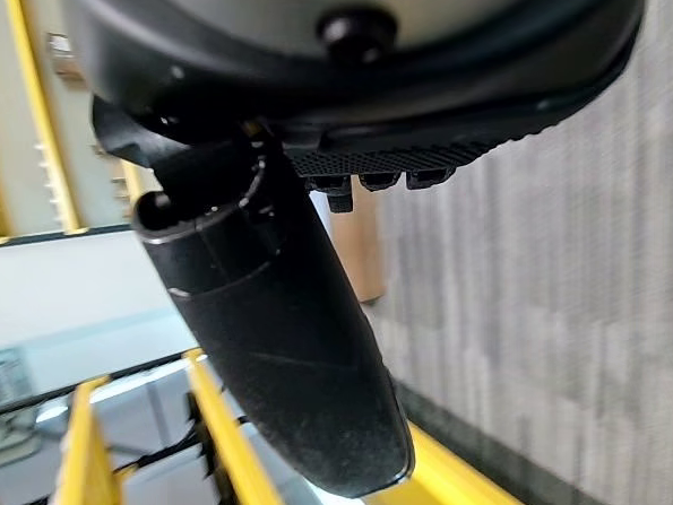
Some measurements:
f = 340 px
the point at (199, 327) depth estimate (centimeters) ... 7
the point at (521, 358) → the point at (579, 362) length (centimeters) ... 13
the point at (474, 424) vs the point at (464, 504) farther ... point at (474, 424)
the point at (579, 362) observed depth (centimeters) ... 66
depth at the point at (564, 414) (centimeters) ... 70
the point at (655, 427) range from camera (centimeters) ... 56
